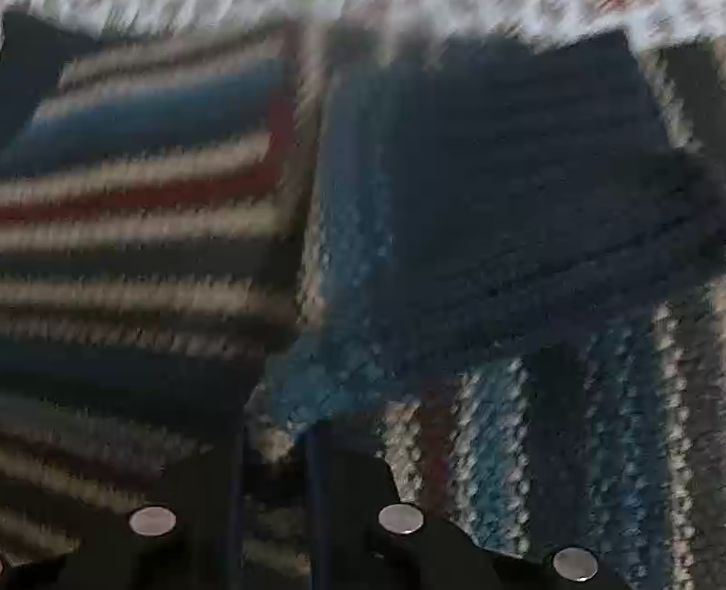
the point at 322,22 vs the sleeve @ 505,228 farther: the point at 322,22
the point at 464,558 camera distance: 74 millimeters
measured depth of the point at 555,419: 153 millimeters
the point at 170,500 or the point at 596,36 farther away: the point at 596,36
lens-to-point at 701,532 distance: 137 millimeters
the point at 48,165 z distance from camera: 204 millimeters
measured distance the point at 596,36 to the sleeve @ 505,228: 88 millimeters
